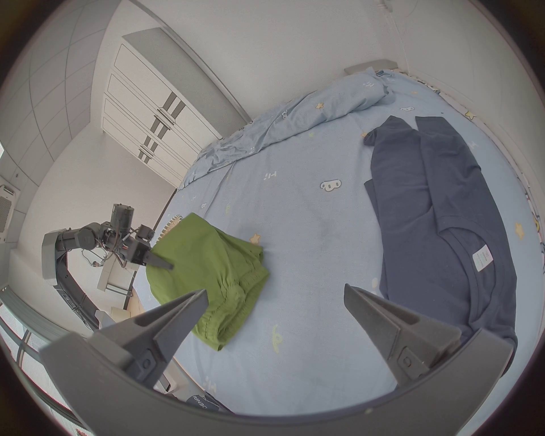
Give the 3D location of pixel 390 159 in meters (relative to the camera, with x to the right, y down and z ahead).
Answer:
(0.272, -0.135, 0.265)

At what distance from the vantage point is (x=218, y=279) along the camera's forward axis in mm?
278

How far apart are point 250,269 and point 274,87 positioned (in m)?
1.66

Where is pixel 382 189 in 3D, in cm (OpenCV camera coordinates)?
(22.5, -5.8, 25.1)

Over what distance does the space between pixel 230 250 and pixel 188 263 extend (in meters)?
0.10

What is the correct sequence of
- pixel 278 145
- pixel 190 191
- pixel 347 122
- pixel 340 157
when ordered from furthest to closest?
1. pixel 190 191
2. pixel 278 145
3. pixel 347 122
4. pixel 340 157

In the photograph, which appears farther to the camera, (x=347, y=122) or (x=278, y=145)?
(x=278, y=145)

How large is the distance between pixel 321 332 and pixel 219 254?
9.44 inches

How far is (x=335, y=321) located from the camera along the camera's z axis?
195 millimetres

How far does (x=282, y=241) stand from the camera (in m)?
0.34

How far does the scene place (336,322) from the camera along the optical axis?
0.19 metres

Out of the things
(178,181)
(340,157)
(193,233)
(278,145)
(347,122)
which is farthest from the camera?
(178,181)

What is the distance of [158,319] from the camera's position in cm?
4.7

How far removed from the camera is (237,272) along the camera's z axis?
0.28 m

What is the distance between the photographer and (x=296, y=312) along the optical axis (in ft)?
0.77

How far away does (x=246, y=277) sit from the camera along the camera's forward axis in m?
0.28

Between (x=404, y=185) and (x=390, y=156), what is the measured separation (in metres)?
0.09

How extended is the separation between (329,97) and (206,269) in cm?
73.1

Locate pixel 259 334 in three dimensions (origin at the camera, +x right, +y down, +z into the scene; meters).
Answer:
(-0.023, 0.229, 0.243)

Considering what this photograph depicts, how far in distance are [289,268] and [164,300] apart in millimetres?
291

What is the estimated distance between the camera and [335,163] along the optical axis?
1.207ft

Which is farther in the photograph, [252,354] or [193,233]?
[193,233]
